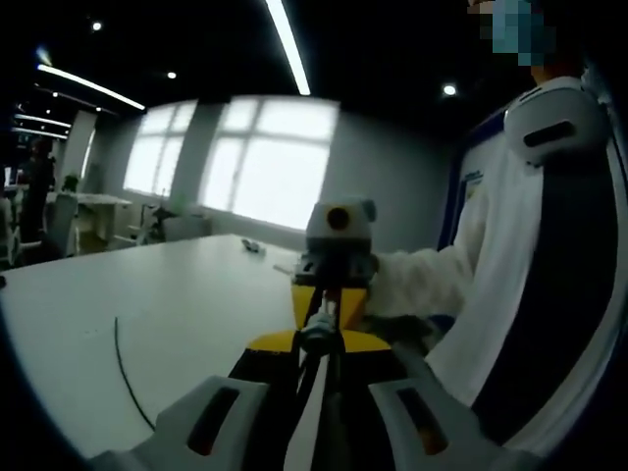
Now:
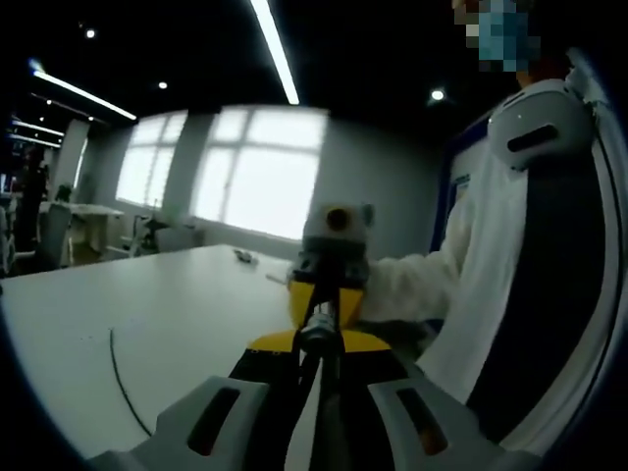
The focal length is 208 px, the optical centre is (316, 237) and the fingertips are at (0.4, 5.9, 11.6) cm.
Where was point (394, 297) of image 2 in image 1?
[407, 292]
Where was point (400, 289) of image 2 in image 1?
[413, 284]
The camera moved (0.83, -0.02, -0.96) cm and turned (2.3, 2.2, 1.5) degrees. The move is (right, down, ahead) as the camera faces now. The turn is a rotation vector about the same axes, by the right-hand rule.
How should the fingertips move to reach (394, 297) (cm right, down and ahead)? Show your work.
Same point in image 1: (407, 292)
Lens distortion: small
Without the rotation = (407, 292) rotated by (-2.3, -2.2, -1.5) degrees = (400, 298)
Shift in x = 400 - 394 = 6 px, too small to triangulate
Depth ≈ 32.1 cm
Right of the camera ≈ 13.1 cm
Down from the camera ≈ 10.2 cm
From the fingertips = (right, down, depth) - fingertips = (13.1, 10.2, 32.1) - (0.4, 5.9, 11.6) = (12.7, 4.3, 20.5) cm
Between the fingers? no
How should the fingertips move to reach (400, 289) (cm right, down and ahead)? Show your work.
Same point in image 1: (413, 284)
Lens distortion: small
Without the rotation = (413, 284) rotated by (-2.3, -2.2, -1.5) degrees = (406, 290)
Shift in x = 406 - 400 = 6 px, too small to triangulate
Depth ≈ 32.0 cm
Right of the camera ≈ 14.1 cm
Down from the camera ≈ 8.8 cm
From the fingertips = (right, down, depth) - fingertips = (14.1, 8.8, 32.0) - (0.4, 5.9, 11.6) = (13.7, 2.9, 20.4) cm
Between the fingers? no
